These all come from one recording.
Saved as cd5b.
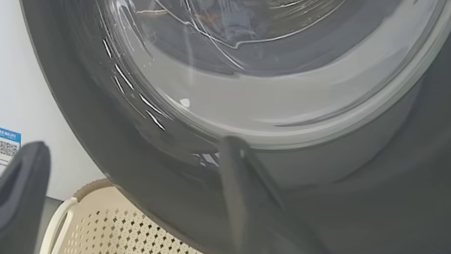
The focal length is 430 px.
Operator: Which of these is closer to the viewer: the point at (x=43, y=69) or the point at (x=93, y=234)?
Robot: the point at (x=43, y=69)
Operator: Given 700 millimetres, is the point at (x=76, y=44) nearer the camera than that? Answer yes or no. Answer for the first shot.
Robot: yes
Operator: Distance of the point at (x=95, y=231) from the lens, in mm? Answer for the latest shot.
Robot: 554 millimetres
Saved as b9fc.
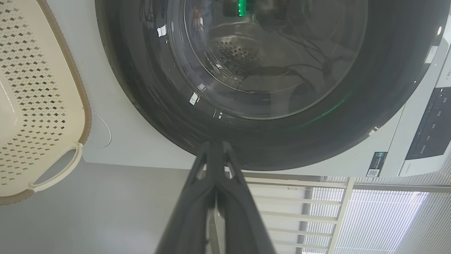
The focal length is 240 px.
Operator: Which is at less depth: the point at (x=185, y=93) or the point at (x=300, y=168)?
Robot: the point at (x=185, y=93)
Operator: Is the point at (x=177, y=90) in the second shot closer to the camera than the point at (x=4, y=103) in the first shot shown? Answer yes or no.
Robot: yes
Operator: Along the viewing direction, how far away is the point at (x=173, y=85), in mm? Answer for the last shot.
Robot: 377 millimetres
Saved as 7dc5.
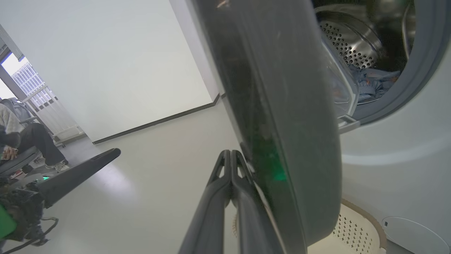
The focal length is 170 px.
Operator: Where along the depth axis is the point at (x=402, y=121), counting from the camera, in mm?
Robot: 238 millimetres
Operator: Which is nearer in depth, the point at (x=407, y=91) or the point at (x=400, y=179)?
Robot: the point at (x=407, y=91)
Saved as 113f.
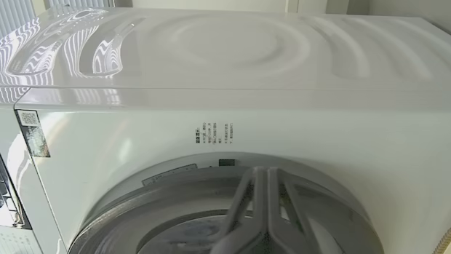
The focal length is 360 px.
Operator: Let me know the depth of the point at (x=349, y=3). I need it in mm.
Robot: 1022 millimetres
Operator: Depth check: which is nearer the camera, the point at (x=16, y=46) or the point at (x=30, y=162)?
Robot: the point at (x=30, y=162)
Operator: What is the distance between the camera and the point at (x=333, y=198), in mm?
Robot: 409 millimetres
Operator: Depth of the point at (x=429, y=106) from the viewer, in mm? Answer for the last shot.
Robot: 398 millimetres
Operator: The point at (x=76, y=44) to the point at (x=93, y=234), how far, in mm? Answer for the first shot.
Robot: 264 millimetres
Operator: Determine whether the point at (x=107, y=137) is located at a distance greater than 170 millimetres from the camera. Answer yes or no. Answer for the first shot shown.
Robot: yes
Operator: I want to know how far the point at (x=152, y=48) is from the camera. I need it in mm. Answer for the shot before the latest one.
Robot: 1418 millimetres
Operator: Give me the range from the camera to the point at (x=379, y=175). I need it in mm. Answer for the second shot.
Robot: 458 millimetres
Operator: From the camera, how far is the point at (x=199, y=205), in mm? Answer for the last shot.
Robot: 421 millimetres
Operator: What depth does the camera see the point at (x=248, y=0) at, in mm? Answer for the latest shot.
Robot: 1118 millimetres
